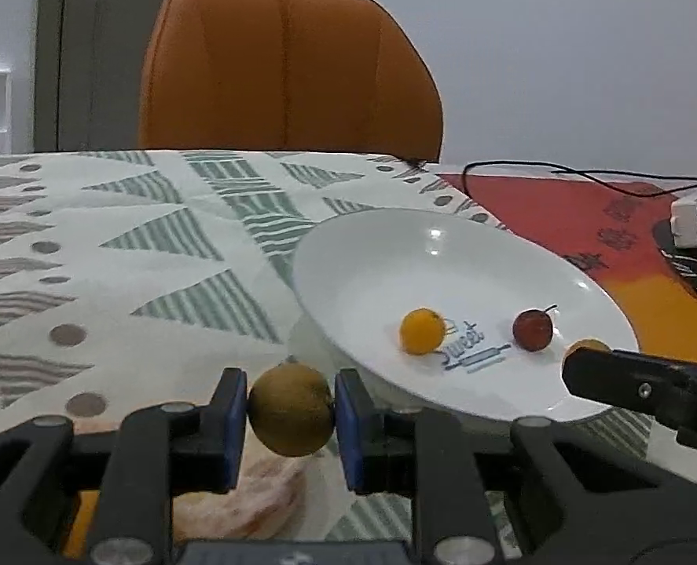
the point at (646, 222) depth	648 millimeters
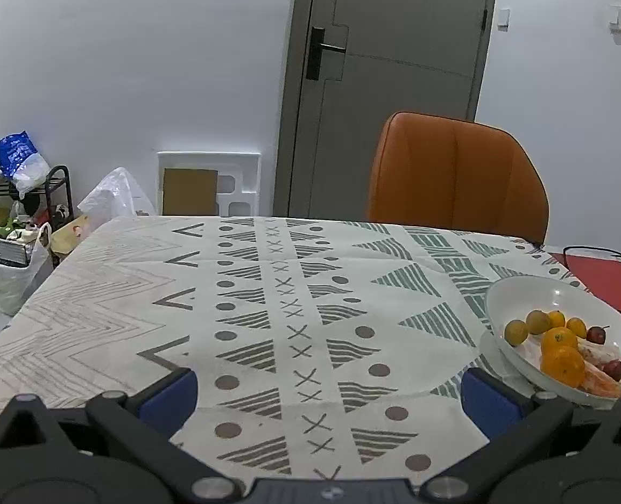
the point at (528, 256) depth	563 millimeters
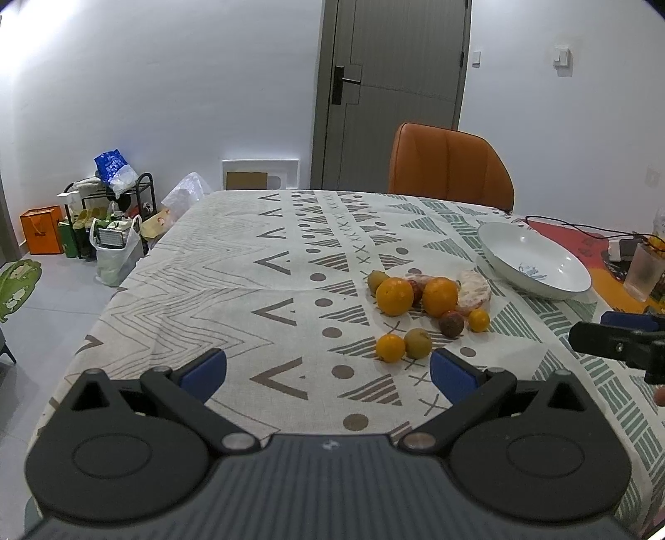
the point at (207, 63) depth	1342 millimeters
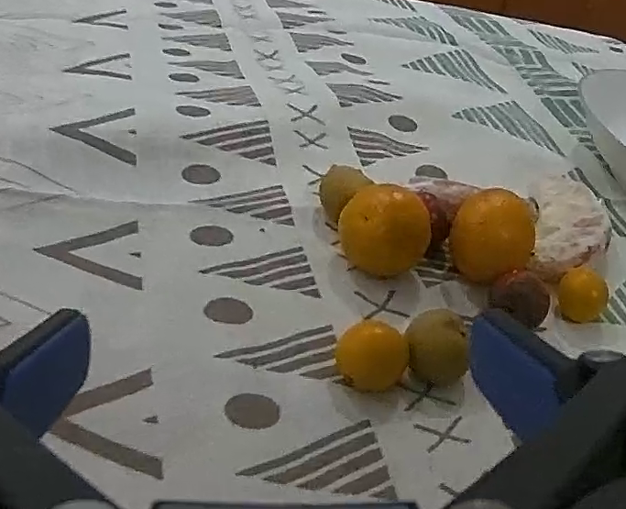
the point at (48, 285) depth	247 millimeters
